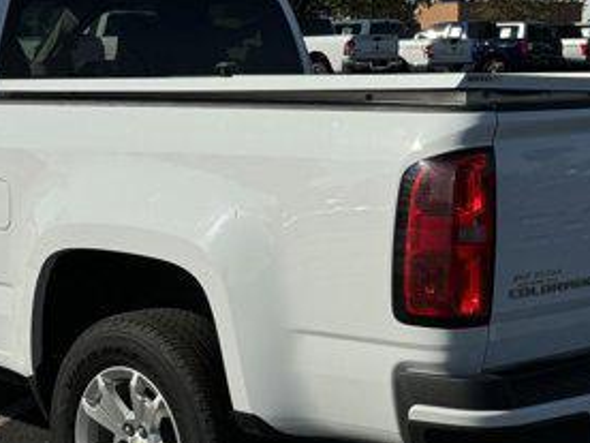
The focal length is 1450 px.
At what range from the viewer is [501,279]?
3594mm

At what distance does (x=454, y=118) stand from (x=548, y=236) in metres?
0.43

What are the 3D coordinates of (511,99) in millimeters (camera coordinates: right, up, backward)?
(541, 304, -3649)

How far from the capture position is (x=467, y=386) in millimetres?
3547

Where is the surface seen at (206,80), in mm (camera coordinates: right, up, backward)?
(-261, 414, -4247)

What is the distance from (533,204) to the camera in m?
3.65

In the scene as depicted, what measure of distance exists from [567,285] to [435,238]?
461 millimetres

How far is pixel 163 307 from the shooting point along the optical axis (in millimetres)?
4414

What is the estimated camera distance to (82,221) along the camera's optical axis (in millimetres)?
4265

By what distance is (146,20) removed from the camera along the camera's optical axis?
5.66 meters

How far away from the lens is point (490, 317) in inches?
141

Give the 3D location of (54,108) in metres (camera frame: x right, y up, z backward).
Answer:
(-0.74, 0.35, -4.45)

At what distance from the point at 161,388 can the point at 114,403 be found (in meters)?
0.31

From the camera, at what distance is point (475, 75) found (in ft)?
12.3

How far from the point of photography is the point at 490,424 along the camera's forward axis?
3.53 meters

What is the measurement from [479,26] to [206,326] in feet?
135

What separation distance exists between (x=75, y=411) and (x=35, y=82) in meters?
1.07

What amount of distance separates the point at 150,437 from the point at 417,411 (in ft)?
3.28
